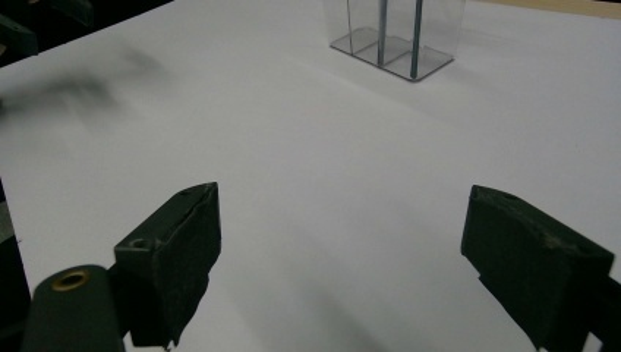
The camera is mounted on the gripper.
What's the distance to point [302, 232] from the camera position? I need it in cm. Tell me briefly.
I'd say 19.8 centimetres.
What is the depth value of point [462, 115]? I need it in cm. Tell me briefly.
I'd say 24.5 centimetres.
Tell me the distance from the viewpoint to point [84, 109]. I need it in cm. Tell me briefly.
Somewhere near 36.8 centimetres.
